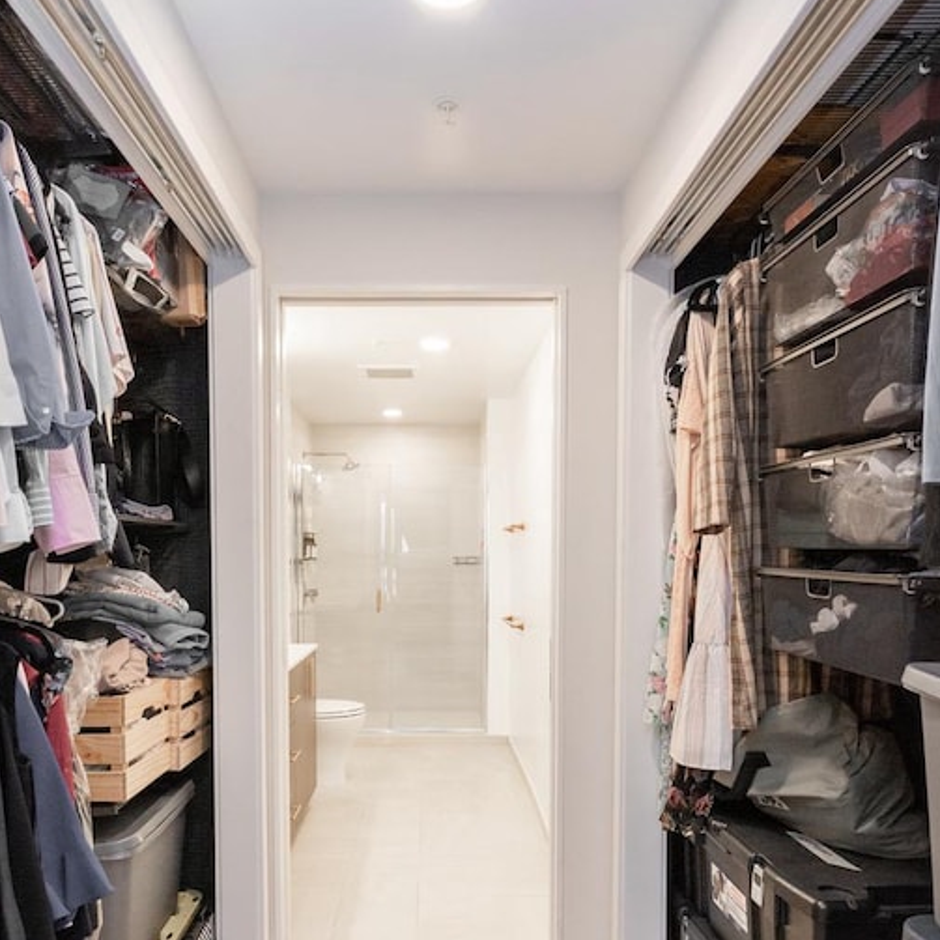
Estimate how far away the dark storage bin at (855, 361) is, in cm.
147.0
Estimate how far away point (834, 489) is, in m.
1.471
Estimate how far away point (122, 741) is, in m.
1.792
